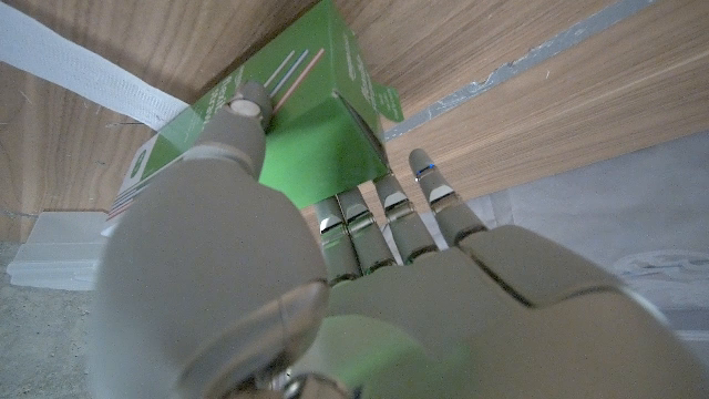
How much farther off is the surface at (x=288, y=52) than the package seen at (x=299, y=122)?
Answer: ~24 millimetres
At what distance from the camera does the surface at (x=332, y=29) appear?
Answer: ~115 millimetres
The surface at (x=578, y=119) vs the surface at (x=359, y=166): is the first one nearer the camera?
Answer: no
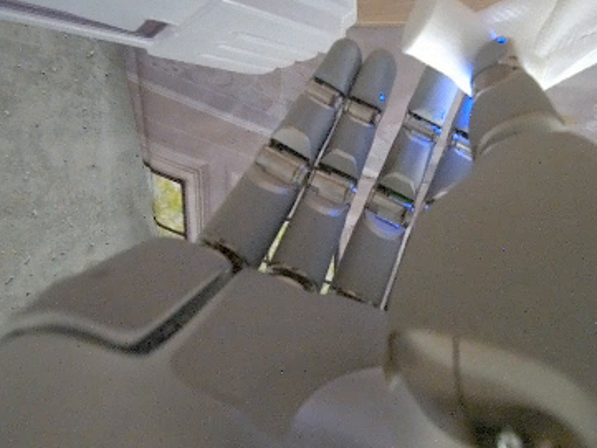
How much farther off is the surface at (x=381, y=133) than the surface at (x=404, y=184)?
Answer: ~375 millimetres
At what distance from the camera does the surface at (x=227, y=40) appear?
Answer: ~239 millimetres
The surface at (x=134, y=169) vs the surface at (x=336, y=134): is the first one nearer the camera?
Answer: no
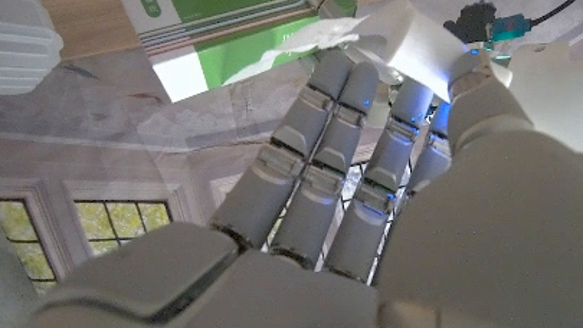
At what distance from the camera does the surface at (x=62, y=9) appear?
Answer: ~535 millimetres
